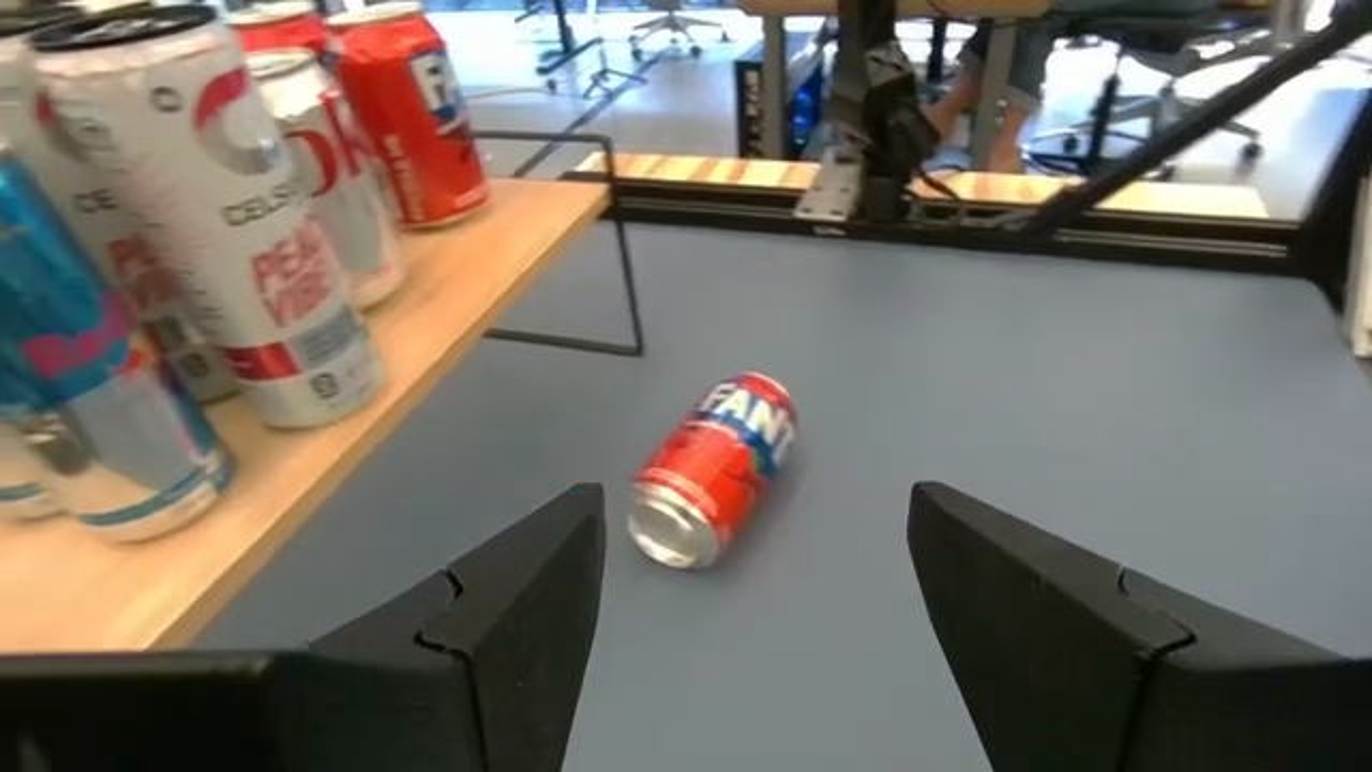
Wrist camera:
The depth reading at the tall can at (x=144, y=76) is 20.3 cm.
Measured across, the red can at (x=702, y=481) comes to 6.0 cm.
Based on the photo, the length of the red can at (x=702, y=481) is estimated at 13.1 cm.
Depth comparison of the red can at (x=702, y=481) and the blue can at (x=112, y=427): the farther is the red can.
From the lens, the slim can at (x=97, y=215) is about 24.9 cm away.
